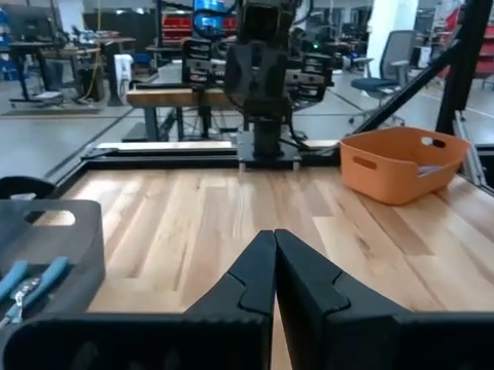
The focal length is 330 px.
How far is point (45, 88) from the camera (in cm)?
531.3
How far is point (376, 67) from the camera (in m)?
4.140
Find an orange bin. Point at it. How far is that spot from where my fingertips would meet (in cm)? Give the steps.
Where the fingertips would meet: at (277, 246), depth ≈ 11.0 cm
Orange bin: at (389, 169), depth ≈ 49.1 cm
Forward = object depth − fingertip depth = 49.1 − 11.0 = 38.1 cm
Right of the fingertips ≈ 20.1 cm
Down from the fingertips ≈ -4.7 cm
Straight-line distance = √(forward² + right² + down²) = √(38.1² + 20.1² + (-4.7)²) = 43.3 cm
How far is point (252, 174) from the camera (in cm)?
64.6
